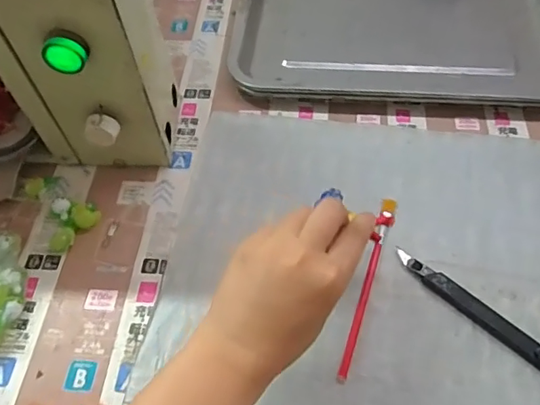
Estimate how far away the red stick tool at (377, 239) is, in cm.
39.4
